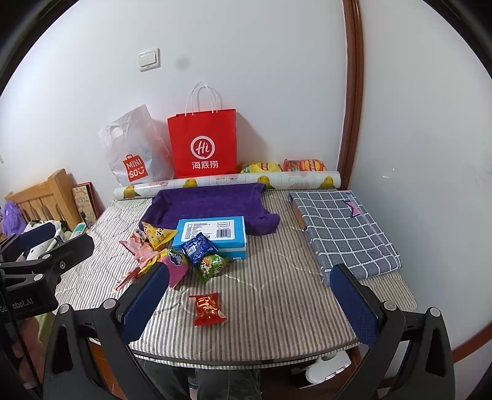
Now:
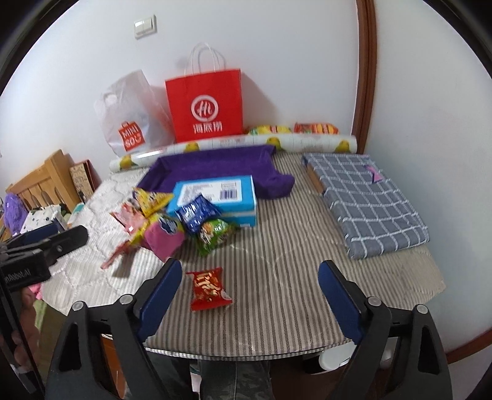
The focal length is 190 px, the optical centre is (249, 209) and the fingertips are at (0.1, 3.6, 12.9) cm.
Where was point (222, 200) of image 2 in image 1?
[218, 237]
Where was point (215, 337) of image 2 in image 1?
[212, 347]
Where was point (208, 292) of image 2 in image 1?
[207, 312]
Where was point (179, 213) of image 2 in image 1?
[183, 248]
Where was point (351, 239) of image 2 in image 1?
[325, 270]
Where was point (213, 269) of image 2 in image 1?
[211, 294]
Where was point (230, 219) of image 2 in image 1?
[225, 254]
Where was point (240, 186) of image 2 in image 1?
[233, 226]
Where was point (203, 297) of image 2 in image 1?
[203, 315]
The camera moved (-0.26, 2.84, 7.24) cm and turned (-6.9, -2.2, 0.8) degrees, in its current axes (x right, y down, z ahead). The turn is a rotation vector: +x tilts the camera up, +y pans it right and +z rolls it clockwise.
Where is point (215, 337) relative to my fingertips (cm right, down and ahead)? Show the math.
Same point in image 1: (212, 347)
Lens distortion: too large to triangulate
Depth by eye ≈ 20.3 cm
Right of the camera ≈ -4.5 cm
Down from the camera ≈ 16.6 cm
Offset = (right, down, depth) - fingertips = (-4.5, 16.6, 20.3) - (0.1, 3.6, 12.9) = (-4.6, 13.0, 7.4) cm
Between the fingers? no
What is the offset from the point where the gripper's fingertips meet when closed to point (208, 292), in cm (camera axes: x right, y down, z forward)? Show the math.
Same point in image 1: (207, 312)
Lens distortion: too large to triangulate
Depth by eye ≈ 23.2 cm
Right of the camera ≈ -5.5 cm
Down from the camera ≈ 11.1 cm
Offset = (right, down, depth) - fingertips = (-5.5, 11.1, 23.2) - (0.1, 3.6, 12.9) = (-5.6, 7.5, 10.3) cm
Between the fingers? no
